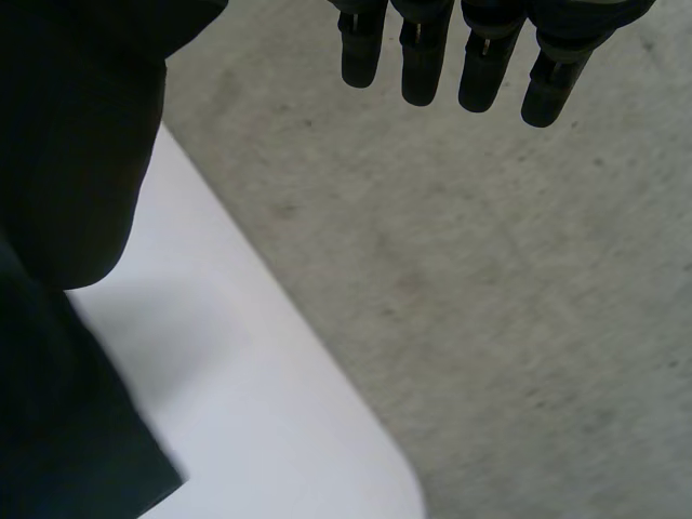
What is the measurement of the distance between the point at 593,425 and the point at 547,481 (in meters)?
0.11

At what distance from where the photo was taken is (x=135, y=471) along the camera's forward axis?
0.23 metres

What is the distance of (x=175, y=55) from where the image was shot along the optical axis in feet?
1.92

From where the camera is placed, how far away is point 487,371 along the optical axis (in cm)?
60.1

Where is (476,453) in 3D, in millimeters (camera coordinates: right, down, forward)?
(196, 289, 620)

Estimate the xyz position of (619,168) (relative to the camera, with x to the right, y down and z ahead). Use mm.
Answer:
(356, -113, 542)

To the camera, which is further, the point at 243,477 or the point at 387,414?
the point at 387,414

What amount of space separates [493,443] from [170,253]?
0.52 metres

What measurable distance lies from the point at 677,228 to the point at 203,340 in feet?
1.93

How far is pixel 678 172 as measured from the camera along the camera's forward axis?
53.5cm

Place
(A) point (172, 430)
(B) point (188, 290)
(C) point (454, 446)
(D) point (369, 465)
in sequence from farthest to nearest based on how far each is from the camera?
(C) point (454, 446) > (D) point (369, 465) > (B) point (188, 290) > (A) point (172, 430)

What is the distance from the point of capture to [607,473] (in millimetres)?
600

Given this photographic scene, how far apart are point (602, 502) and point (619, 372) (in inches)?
7.74

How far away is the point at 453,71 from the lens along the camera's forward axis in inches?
21.61

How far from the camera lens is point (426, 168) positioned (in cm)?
57.0

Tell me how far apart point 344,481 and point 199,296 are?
0.768 feet

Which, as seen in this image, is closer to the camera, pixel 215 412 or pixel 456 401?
pixel 215 412

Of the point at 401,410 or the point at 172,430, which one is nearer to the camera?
the point at 172,430

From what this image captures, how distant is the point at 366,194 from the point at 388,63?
6.80 inches

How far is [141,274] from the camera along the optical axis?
0.34 meters

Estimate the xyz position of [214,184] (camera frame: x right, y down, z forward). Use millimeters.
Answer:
(-182, -102, 606)

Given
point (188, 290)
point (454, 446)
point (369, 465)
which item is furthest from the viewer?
point (454, 446)

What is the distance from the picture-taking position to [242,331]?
1.415 ft
